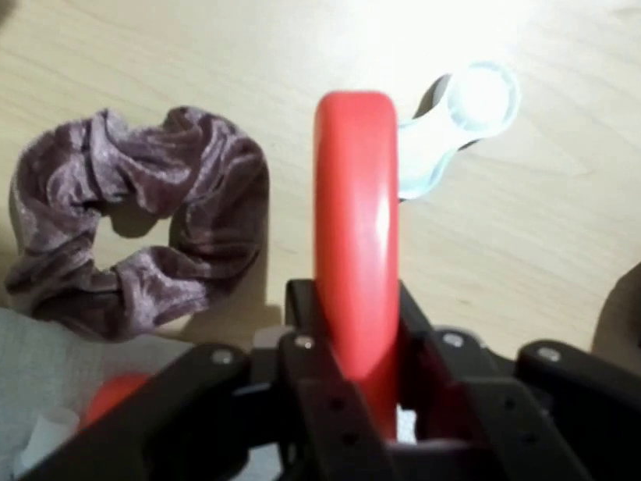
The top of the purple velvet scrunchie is 3.0 cm above the table.
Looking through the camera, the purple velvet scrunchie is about 21.2 cm away.
